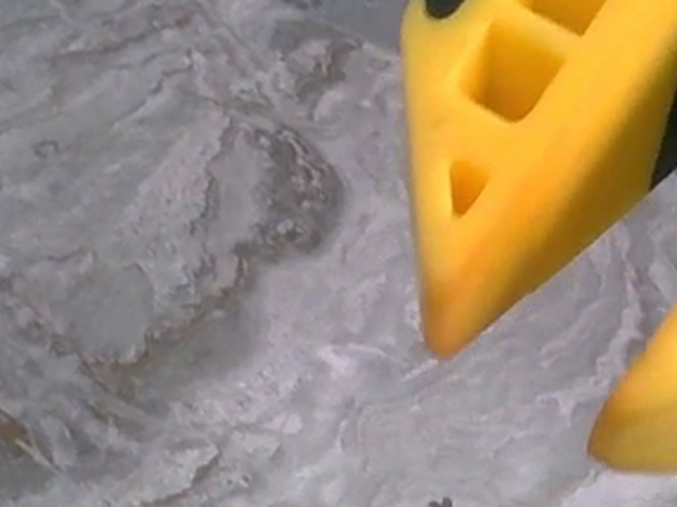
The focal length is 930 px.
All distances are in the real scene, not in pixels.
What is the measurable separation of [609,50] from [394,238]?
415mm

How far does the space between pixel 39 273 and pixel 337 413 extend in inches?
6.01

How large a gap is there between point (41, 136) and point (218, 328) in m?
0.158

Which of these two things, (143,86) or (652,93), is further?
(143,86)

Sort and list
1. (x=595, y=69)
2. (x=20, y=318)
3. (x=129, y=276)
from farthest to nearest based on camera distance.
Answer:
1. (x=129, y=276)
2. (x=20, y=318)
3. (x=595, y=69)

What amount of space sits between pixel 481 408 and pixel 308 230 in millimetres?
137

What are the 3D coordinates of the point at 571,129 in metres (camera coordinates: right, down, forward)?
(0.026, -0.014, 0.102)

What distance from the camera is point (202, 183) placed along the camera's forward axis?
0.515 m

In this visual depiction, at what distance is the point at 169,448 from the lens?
1.282 ft

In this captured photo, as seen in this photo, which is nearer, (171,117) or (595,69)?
(595,69)

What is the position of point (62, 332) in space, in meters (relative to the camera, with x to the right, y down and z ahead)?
(-0.121, 0.035, 0.423)

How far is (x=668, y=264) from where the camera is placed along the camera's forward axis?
556 millimetres

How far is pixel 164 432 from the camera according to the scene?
1.301ft

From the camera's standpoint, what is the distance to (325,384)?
1.422 feet

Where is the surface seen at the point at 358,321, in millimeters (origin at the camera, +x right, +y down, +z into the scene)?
(11, 34, 466)

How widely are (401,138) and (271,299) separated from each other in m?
0.172

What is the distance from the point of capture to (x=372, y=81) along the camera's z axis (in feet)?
2.057

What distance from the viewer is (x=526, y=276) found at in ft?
0.373

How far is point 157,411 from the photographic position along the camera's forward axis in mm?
404

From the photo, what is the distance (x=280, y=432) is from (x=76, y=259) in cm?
13.3

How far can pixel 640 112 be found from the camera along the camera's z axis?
0.115m

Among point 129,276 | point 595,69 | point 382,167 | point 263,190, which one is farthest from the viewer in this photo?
point 382,167
